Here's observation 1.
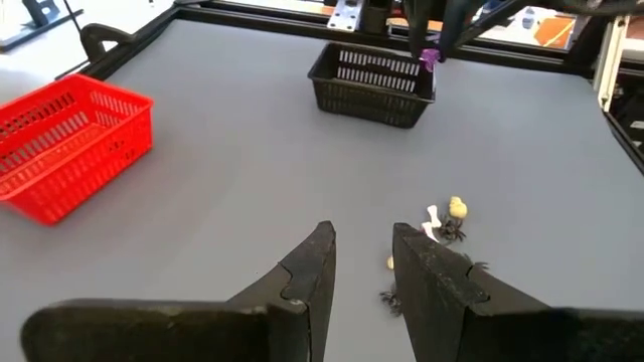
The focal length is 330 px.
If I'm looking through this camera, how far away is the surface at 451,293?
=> The camera is 6.3 centimetres from the surface at 451,293.
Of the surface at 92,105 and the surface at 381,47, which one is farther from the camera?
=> the surface at 381,47
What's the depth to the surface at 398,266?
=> About 9.7 centimetres.
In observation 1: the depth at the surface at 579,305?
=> I'd estimate 27.2 centimetres.
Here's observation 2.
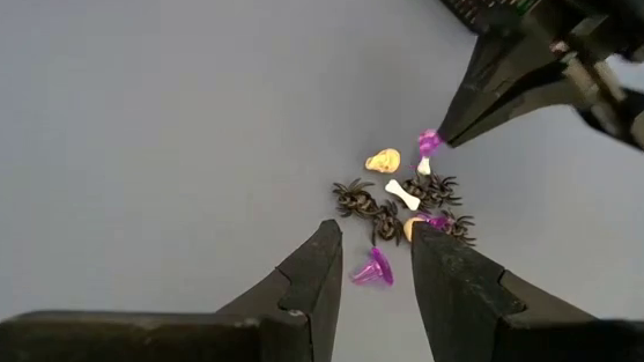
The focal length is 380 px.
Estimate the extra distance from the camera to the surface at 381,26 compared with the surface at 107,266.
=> About 13.1 centimetres further away.
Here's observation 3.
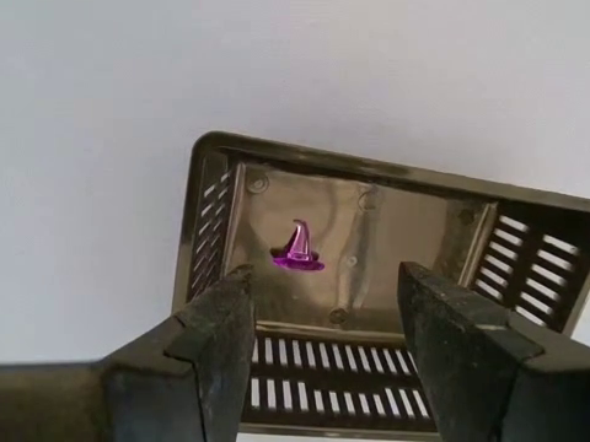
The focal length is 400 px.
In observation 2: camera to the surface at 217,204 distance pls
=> 20.0 centimetres.
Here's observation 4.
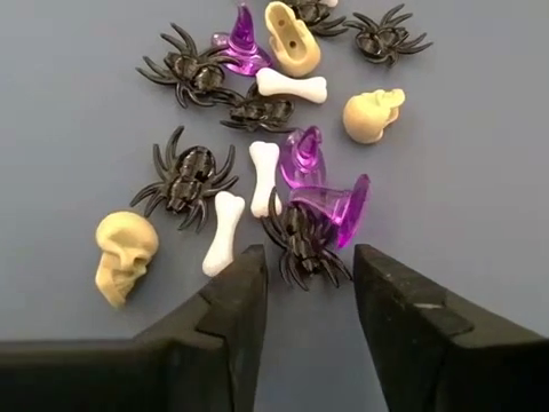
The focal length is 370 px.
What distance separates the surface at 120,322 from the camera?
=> The depth is 9.9 centimetres.
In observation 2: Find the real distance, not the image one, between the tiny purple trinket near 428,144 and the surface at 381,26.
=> Somewhere around 10.6 centimetres.
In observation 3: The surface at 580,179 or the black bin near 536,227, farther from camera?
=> That's the surface at 580,179.
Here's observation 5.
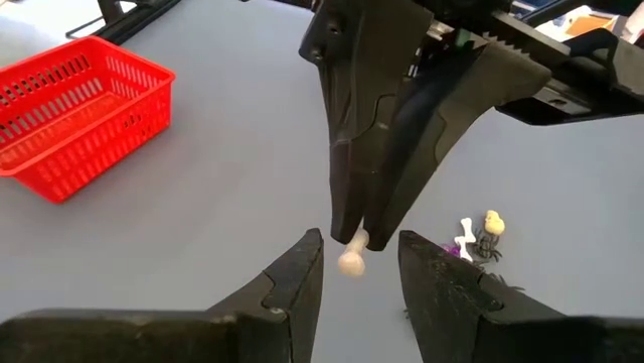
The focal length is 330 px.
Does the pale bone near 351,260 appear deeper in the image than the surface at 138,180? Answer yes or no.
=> No.
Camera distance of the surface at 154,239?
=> The surface at 154,239 sits about 25.7 centimetres away.
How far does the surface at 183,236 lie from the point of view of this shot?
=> Maybe 26.1 centimetres.
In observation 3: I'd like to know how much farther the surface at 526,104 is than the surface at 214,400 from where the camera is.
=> Around 11.6 centimetres deeper.
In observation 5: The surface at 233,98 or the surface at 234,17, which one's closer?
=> The surface at 233,98 is nearer.
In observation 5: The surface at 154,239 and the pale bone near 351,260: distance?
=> Around 21.0 centimetres, point to point.
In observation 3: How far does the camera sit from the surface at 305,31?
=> Estimated at 16.3 centimetres.
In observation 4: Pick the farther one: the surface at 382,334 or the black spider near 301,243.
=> It's the black spider near 301,243.
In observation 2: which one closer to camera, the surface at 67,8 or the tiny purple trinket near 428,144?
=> The surface at 67,8 is nearer the lens.
